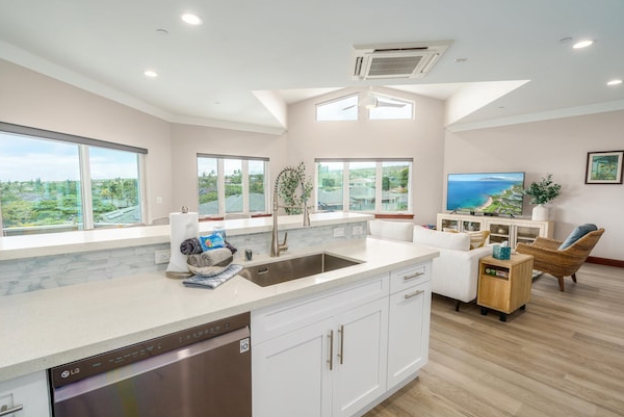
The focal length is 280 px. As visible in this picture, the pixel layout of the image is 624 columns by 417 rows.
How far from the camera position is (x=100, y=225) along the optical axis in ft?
12.4

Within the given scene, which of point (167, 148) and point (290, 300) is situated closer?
point (290, 300)

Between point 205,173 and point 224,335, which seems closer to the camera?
point 224,335

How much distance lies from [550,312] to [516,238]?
9.17ft

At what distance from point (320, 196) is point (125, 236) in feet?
19.0

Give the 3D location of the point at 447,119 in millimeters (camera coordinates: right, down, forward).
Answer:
(3079, -2033, 6527)

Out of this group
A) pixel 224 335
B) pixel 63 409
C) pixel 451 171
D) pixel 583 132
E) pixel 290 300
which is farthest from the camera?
pixel 451 171

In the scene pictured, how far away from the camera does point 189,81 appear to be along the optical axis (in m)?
3.60

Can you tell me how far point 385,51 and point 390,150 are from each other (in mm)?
4166

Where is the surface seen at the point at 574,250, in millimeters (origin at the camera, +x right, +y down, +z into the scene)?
(3234, 515, 3562)

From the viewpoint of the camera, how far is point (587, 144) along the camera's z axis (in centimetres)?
502

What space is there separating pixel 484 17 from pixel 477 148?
4.57m

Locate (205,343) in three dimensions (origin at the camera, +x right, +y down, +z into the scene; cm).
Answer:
(-39, 49, 100)

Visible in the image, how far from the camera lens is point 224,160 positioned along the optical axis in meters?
6.07

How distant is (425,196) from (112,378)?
6.86m

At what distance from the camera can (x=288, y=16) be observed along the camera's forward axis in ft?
7.24

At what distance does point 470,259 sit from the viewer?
2.91 metres

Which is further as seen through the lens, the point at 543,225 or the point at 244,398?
the point at 543,225

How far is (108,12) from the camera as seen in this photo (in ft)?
6.92

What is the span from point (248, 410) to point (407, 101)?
6966mm

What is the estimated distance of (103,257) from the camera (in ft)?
4.29

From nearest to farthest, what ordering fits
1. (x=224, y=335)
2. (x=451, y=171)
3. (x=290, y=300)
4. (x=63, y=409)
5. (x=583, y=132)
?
1. (x=63, y=409)
2. (x=224, y=335)
3. (x=290, y=300)
4. (x=583, y=132)
5. (x=451, y=171)

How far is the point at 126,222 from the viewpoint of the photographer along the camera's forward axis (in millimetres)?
4331
